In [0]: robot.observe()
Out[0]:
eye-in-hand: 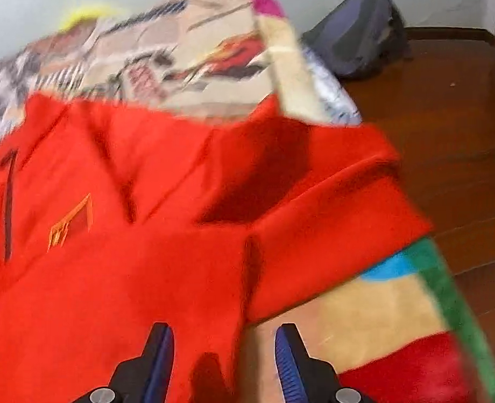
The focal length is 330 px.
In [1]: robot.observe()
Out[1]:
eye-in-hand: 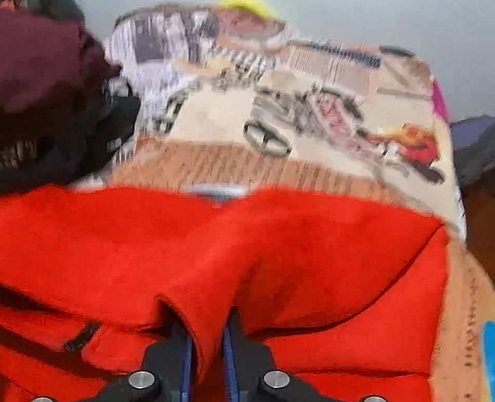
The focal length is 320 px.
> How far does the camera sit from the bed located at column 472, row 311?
22.1 cm
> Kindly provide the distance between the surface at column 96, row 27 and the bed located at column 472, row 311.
185.3 cm
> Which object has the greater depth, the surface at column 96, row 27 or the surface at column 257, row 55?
the surface at column 96, row 27
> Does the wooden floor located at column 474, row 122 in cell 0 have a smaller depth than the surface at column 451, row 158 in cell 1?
nope
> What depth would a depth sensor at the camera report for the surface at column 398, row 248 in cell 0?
20.2 cm
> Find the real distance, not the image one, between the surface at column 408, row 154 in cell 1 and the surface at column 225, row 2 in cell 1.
118.6 cm
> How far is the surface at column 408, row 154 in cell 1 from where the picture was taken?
44.7 cm
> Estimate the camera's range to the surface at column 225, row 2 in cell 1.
124.4 cm
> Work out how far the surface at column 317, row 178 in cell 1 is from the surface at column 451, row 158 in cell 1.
46.3 cm
